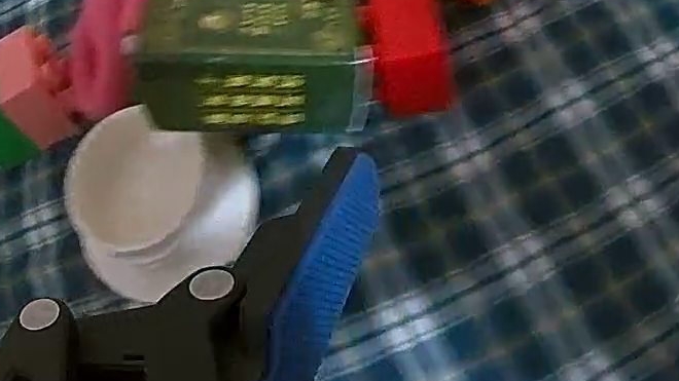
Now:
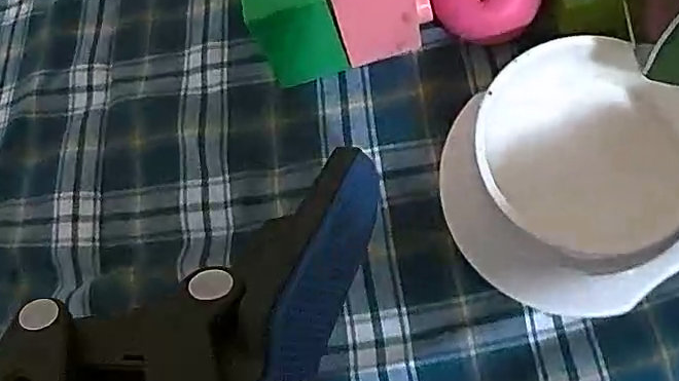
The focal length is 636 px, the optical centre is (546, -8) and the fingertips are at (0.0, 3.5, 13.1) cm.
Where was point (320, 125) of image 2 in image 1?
[23, 192]
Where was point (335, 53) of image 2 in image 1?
[24, 143]
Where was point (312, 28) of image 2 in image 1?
[0, 128]
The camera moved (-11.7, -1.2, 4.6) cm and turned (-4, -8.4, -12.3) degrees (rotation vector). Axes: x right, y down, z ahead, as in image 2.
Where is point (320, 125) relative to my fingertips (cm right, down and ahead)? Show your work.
In image 1: (23, 192)
Lens distortion: too large to triangulate
Depth: about 14.6 cm
Right of the camera: about -5.5 cm
Down from the camera: about 3.3 cm
Offset = (right, down, depth) - fingertips = (-5.5, 3.3, 14.6) - (0.0, 3.5, 13.1) = (-5.5, -0.2, 1.5) cm
Between the fingers? no
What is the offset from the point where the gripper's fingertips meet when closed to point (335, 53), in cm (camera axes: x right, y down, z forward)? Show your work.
In image 1: (24, 143)
Lens distortion: too large to triangulate
Depth: about 14.8 cm
Right of the camera: about -5.1 cm
Down from the camera: about 1.5 cm
Offset = (right, down, depth) - fingertips = (-5.1, 1.5, 14.8) - (0.0, 3.5, 13.1) = (-5.1, -2.0, 1.7) cm
Between the fingers? no
